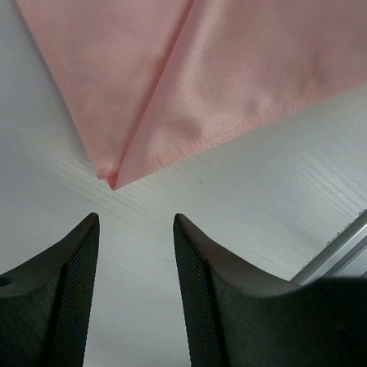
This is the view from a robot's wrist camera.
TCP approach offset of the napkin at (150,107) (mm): 77
